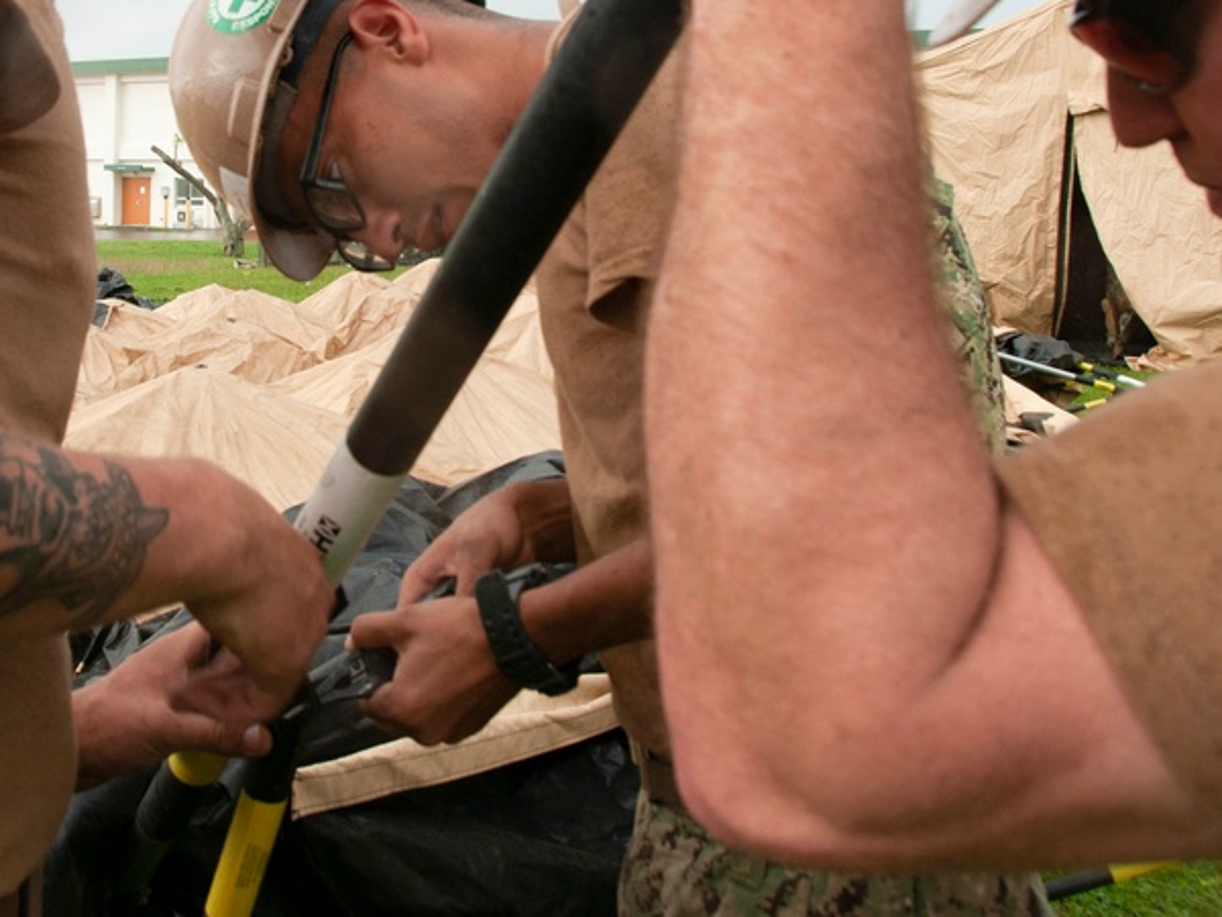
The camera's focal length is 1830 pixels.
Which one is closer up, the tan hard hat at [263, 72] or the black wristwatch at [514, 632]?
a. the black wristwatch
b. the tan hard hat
a
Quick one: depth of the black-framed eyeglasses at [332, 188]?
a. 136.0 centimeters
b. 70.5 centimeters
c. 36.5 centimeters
a
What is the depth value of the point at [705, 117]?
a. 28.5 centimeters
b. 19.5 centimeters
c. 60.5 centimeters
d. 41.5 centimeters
c
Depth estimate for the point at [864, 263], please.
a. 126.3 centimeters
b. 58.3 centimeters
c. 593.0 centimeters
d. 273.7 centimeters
b
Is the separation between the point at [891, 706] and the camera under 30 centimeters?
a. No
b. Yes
a
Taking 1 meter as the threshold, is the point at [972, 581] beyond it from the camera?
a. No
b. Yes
a
